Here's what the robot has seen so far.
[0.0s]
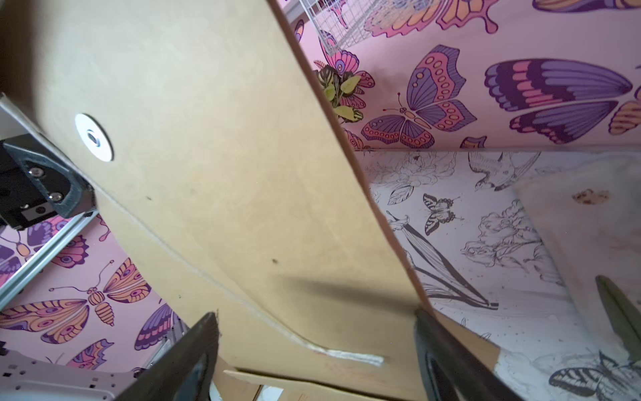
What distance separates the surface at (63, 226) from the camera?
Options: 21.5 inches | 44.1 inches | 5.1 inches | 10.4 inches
21.5 inches

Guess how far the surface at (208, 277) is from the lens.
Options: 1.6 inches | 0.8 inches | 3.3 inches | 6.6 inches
6.6 inches

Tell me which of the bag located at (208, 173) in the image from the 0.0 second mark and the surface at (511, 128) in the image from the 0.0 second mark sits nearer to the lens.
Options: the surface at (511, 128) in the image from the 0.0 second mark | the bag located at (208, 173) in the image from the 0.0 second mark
the bag located at (208, 173) in the image from the 0.0 second mark

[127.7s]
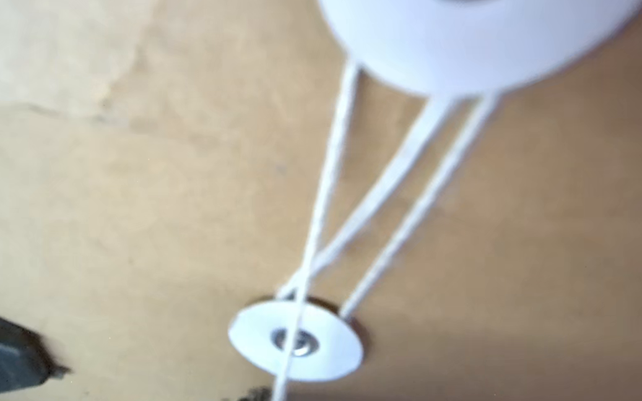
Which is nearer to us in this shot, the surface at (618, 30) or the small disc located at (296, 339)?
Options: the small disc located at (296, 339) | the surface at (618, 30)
the surface at (618, 30)

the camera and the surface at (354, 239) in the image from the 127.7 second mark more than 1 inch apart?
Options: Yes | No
Yes

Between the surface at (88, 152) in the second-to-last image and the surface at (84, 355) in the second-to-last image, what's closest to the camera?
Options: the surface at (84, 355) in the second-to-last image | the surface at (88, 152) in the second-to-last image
the surface at (88, 152) in the second-to-last image

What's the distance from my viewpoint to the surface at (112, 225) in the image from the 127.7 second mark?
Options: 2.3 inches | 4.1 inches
2.3 inches

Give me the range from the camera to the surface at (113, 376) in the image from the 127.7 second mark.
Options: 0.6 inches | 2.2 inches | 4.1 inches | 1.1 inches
4.1 inches

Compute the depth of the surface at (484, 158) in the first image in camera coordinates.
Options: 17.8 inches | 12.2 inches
17.8 inches

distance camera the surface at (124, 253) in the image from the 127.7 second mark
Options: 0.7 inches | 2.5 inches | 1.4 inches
2.5 inches

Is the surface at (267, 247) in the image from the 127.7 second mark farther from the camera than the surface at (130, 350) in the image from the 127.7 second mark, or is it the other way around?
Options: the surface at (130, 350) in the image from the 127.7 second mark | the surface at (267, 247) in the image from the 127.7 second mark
the surface at (130, 350) in the image from the 127.7 second mark

